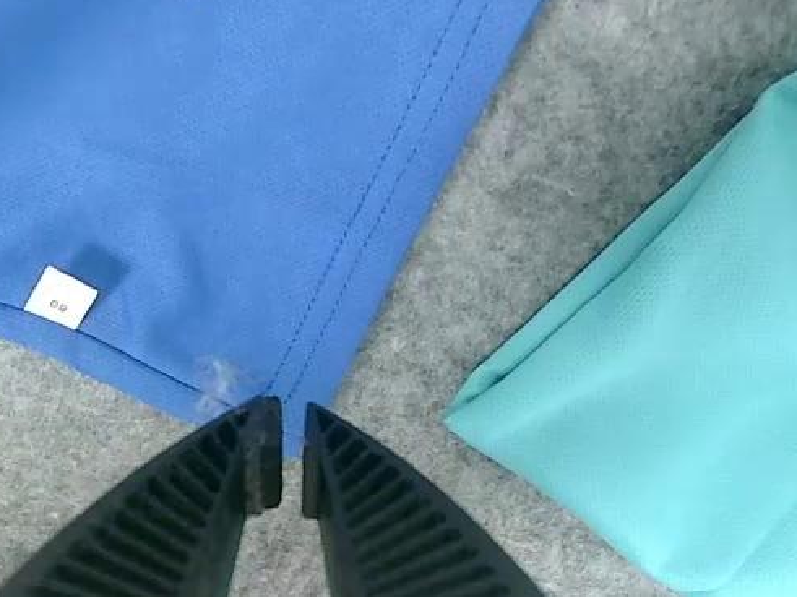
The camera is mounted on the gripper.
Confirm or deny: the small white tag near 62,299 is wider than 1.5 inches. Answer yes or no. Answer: No
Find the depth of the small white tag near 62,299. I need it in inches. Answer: About 8.0 inches
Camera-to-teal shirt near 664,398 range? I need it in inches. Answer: About 7.9 inches
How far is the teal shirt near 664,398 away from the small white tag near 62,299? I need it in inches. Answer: About 6.6 inches
